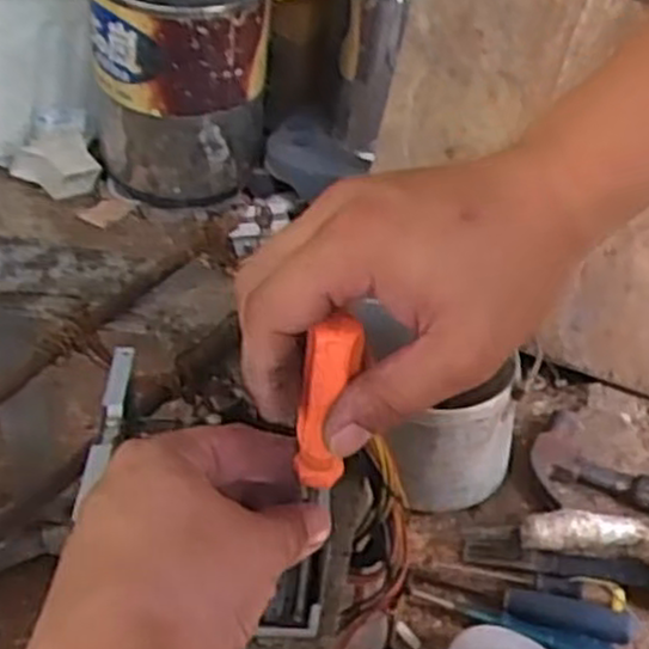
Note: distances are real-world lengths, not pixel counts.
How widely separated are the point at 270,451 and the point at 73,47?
1.195 meters

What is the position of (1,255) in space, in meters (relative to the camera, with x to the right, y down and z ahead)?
(-0.219, -0.048, 0.626)

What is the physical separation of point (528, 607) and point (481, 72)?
2.051 ft

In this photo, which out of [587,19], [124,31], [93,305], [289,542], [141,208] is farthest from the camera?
[141,208]

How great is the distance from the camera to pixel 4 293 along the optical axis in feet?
1.965

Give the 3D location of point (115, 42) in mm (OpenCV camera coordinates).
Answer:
(-281, -380, 1211)

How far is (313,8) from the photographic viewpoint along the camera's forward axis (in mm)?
1471

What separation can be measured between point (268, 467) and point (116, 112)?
112.9 cm

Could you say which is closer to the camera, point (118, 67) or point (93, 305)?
point (93, 305)

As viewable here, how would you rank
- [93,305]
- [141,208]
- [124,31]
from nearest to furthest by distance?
[93,305]
[124,31]
[141,208]

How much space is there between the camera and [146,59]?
121.3 cm

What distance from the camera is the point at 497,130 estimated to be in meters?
1.099

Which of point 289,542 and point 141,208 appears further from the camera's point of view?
point 141,208

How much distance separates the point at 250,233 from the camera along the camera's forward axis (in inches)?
48.92

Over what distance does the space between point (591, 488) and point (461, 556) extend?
15.5 centimetres

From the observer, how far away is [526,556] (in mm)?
858

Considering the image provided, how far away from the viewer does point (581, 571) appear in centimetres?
83.5

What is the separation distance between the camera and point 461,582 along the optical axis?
33.30 inches

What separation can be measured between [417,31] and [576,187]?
0.895 m

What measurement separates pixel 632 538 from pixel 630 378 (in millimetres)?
242

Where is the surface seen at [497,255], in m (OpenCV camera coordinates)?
(0.056, -0.022, 0.286)

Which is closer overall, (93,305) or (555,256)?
(555,256)

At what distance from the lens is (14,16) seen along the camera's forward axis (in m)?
1.298
